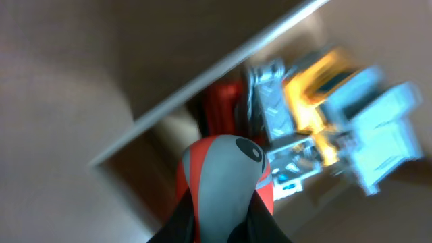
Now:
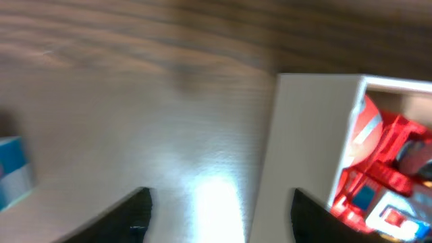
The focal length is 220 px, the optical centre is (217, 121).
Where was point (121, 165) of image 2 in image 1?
out of view
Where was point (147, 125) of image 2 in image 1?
out of view
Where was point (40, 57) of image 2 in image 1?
out of view
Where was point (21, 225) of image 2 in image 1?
out of view
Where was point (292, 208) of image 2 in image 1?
on the gripper
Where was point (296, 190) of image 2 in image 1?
on the gripper
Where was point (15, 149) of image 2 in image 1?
out of view
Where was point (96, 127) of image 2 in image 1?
out of view
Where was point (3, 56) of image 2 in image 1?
out of view
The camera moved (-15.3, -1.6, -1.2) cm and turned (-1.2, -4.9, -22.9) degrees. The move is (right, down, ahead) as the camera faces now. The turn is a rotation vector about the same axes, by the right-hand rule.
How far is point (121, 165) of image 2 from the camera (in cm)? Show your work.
Match in image 1: out of view, so can't triangulate
Depth by eye ~ 19.6 cm
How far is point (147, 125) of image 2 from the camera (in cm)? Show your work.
Match in image 1: out of view, so can't triangulate
Depth by eye ~ 18.9 cm
